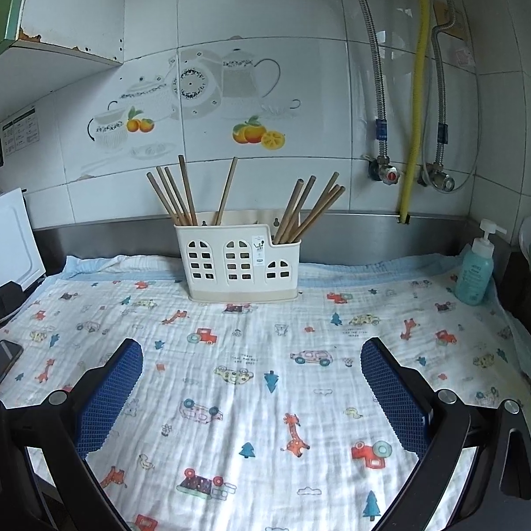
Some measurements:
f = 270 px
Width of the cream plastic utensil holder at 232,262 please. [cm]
Approximately 19.0 cm.
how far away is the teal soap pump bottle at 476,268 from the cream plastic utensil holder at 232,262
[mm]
I get 447 mm.
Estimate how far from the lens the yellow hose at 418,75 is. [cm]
Maybe 32.4 cm.
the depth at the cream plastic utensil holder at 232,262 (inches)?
It's 16.8 in away.
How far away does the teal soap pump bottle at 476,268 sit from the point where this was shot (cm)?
It's 36.8 cm away.
